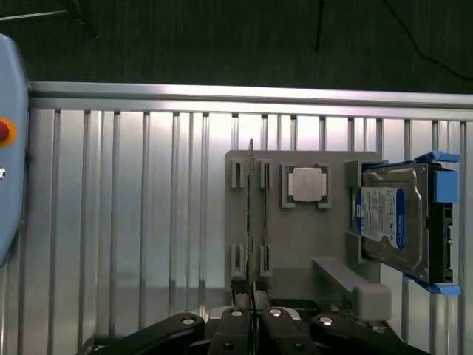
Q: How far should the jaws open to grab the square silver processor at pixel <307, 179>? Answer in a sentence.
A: In reality, the square silver processor at pixel <307, 179> is 4.4 centimetres wide.
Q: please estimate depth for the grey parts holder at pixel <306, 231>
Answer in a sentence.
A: The grey parts holder at pixel <306, 231> lies at roughly 38.6 centimetres from the camera.
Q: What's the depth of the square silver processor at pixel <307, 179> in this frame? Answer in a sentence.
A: From where the picture was taken, the square silver processor at pixel <307, 179> is about 37.4 centimetres away.
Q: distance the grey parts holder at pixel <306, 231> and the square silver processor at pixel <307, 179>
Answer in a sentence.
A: The real-world distance between the grey parts holder at pixel <306, 231> and the square silver processor at pixel <307, 179> is approximately 7.0 centimetres.
